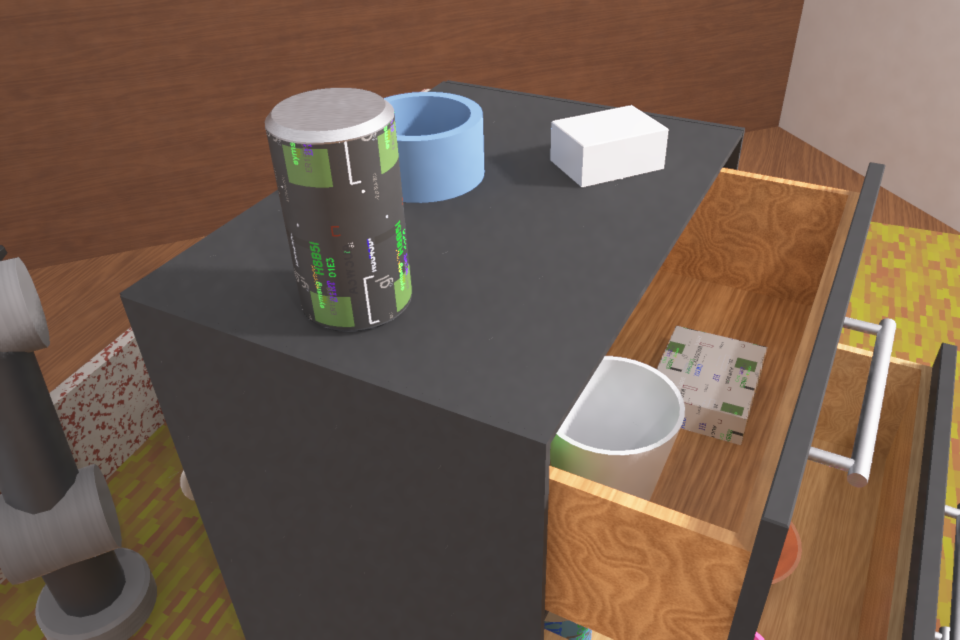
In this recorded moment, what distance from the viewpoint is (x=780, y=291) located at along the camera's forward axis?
2.338ft

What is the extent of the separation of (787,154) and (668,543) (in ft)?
11.427

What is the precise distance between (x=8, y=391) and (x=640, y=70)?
307.8cm

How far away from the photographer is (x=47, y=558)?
71.3 cm

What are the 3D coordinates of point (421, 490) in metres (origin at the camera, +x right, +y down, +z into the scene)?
(-0.033, 0.097, 0.449)

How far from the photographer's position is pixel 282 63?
111.20 inches

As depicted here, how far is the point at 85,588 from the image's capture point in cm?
76.3

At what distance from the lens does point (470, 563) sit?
1.532 ft

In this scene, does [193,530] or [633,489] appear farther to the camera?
[193,530]

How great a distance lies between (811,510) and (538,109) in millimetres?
436

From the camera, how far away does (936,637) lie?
0.692 m

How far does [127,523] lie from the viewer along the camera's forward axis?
92.1 cm

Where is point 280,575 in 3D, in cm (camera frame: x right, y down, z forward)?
(-15.2, 19.5, 60.4)

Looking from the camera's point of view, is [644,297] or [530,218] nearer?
[530,218]

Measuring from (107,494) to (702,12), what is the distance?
3.171 m

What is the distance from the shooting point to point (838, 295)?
481 millimetres

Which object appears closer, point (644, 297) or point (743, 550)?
point (743, 550)
